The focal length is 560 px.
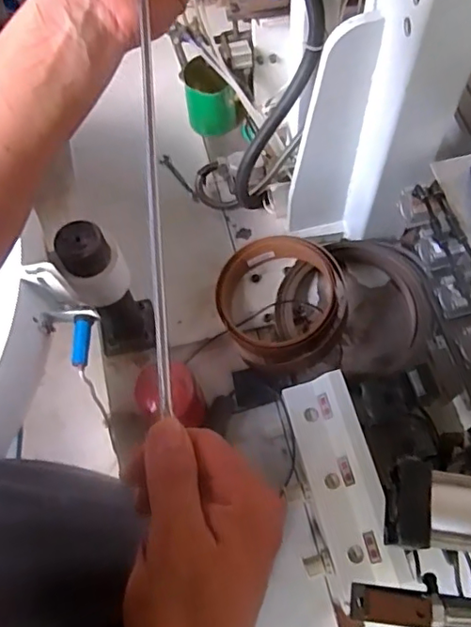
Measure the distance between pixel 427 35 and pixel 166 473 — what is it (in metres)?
0.56

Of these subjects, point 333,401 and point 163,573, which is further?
point 333,401

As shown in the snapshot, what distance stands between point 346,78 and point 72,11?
46.0cm

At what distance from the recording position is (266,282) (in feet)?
3.29

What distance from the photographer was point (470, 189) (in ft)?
2.33

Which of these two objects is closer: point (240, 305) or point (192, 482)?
point (192, 482)

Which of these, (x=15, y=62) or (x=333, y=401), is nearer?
(x=15, y=62)

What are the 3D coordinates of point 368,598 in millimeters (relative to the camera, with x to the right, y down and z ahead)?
(136, 288, 566)

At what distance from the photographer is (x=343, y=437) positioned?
2.648 feet

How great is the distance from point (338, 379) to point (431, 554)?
0.908 ft

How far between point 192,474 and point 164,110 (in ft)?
3.35

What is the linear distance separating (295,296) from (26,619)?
755 millimetres

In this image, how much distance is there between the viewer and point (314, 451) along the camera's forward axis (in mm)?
814

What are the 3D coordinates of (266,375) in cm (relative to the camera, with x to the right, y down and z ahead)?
(5.4, 10.3, 93.0)

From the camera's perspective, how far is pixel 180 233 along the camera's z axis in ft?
3.44

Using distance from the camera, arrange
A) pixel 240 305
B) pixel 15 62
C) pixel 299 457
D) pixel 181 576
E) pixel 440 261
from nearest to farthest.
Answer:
pixel 181 576
pixel 15 62
pixel 440 261
pixel 299 457
pixel 240 305

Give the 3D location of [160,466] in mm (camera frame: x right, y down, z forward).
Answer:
(-35, 73, 274)

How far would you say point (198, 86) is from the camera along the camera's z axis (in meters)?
1.09

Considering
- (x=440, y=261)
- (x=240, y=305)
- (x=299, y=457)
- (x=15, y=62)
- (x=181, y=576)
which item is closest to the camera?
(x=181, y=576)

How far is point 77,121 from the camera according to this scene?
0.37 m

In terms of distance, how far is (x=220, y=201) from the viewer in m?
1.09

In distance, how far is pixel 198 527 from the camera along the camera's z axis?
0.831 feet

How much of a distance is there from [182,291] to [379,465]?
443 millimetres
